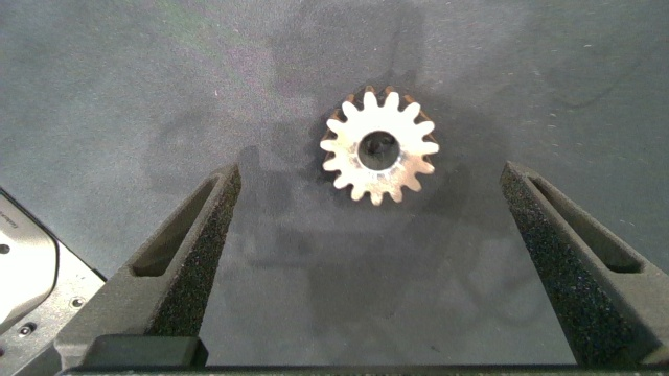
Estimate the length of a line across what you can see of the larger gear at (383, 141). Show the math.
Actual size ≈ 3.8 cm
Edge pixels: (352, 186), (412, 100)
Apparent size = √((412 - 352)² + (186 - 100)²) = 105 px
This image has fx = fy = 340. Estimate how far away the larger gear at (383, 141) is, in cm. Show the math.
Depth = focal length × actual size / apparent size = 340 × 3.8 / 105 = 12.3 cm
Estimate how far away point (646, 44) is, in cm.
12.6
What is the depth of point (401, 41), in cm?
13.1
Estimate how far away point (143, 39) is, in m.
0.138
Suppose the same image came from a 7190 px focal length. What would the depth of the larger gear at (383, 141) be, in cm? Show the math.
Depth = focal length × actual size / apparent size = 7190 × 3.8 / 105 = 260.2 cm
